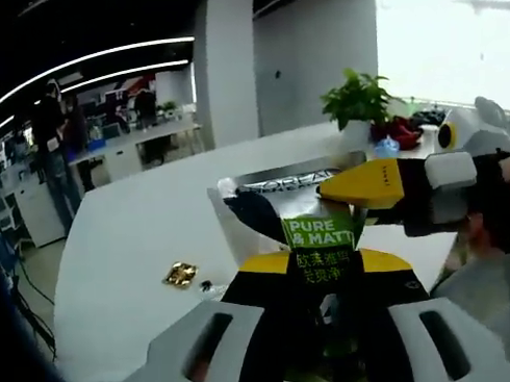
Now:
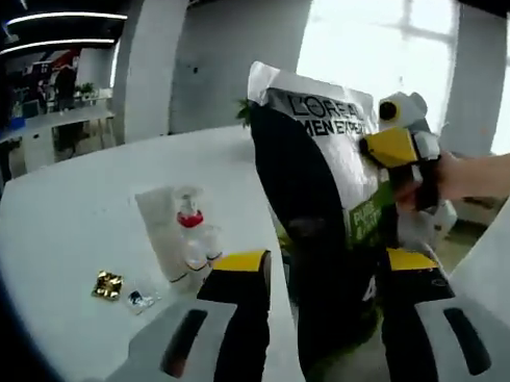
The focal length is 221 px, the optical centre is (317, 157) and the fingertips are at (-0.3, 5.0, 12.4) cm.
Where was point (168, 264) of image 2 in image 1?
[240, 255]
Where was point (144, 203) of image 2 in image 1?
[217, 200]
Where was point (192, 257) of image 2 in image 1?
[264, 248]
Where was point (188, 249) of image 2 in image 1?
[262, 240]
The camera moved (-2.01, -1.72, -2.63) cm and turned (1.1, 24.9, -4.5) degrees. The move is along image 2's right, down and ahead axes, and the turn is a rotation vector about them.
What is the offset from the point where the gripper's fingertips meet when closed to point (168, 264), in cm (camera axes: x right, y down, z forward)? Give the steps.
In image 1: (240, 255)
Lens distortion: too large to triangulate
Depth by eye ≈ 23.9 cm
Right of the camera ≈ -21.8 cm
Down from the camera ≈ 15.7 cm
Offset = (right, down, depth) - fingertips = (-21.8, 15.7, 23.9) - (-0.3, 5.0, 12.4) = (-21.5, 10.7, 11.5) cm
Is that point where the fingertips would close? no
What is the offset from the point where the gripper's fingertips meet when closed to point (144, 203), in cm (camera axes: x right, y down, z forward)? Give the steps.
In image 1: (217, 200)
Lens distortion: too large to triangulate
Depth by eye ≈ 20.4 cm
Right of the camera ≈ -21.2 cm
Down from the camera ≈ 5.6 cm
Offset = (right, down, depth) - fingertips = (-21.2, 5.6, 20.4) - (-0.3, 5.0, 12.4) = (-20.9, 0.6, 8.0) cm
Is that point where the fingertips would close? no
